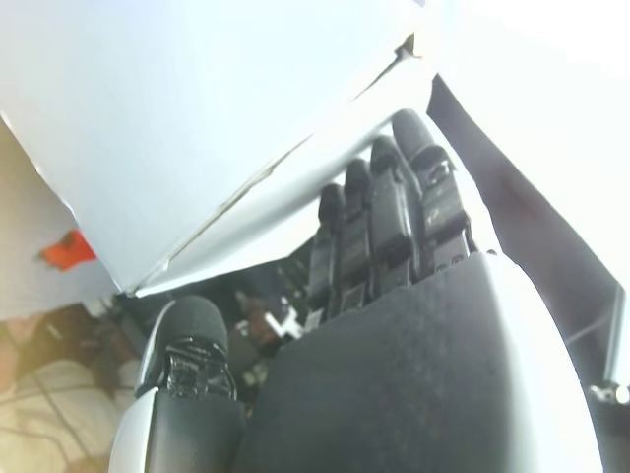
Looking through the camera, the spot at pixel (550, 214) is about 0.415 m away.
Looking through the camera, the spot at pixel (587, 352) is about 0.423 m away.
Looking through the camera, the spot at pixel (578, 349) is about 0.430 m away.
Looking through the camera, the spot at pixel (588, 311) is about 0.425 m away.
Measured point to point, the spot at pixel (550, 214) and the spot at pixel (578, 349) are 0.186 m apart.
